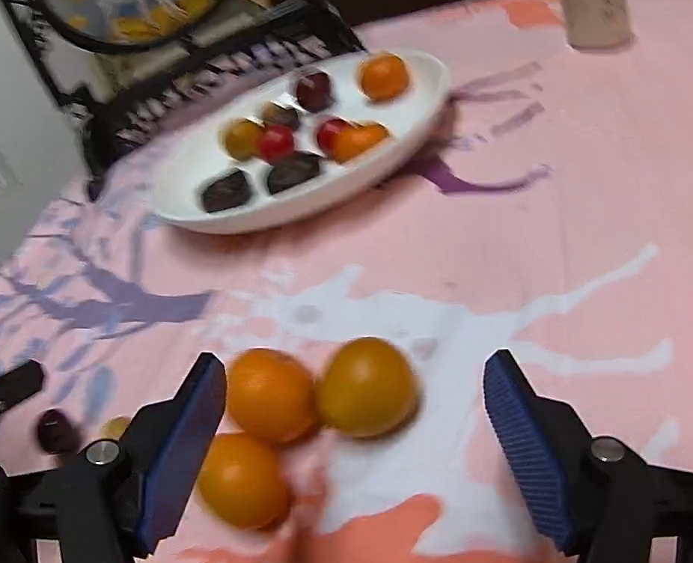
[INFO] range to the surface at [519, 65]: 35.0 cm
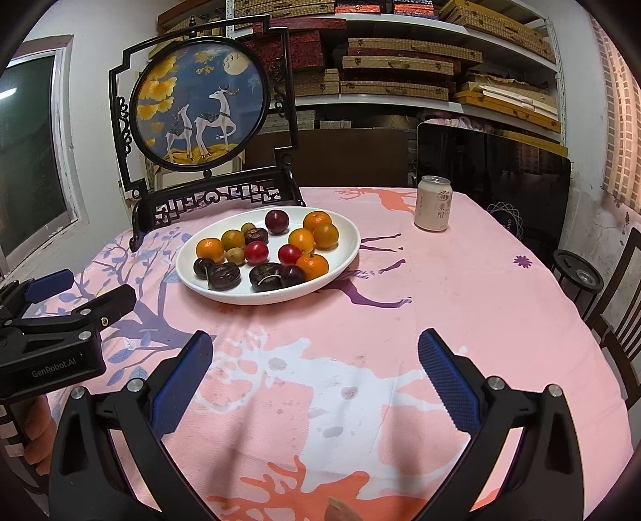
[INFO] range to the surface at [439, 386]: 8.5 cm
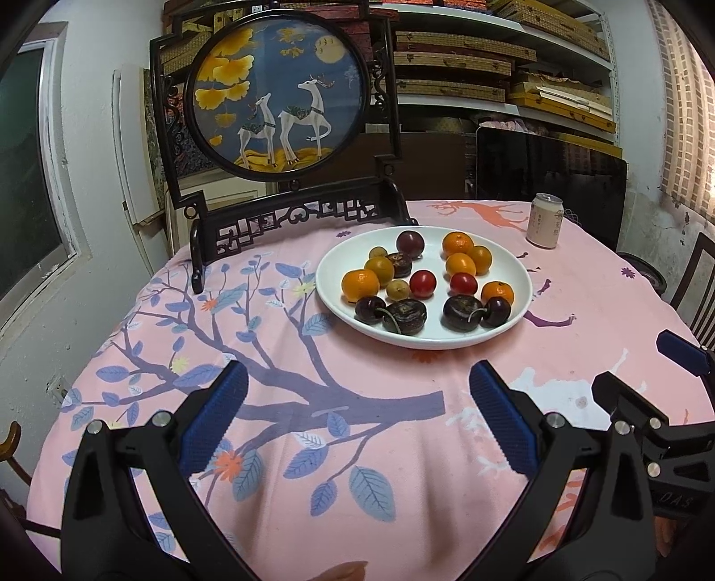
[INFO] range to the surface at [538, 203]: 39.3 cm
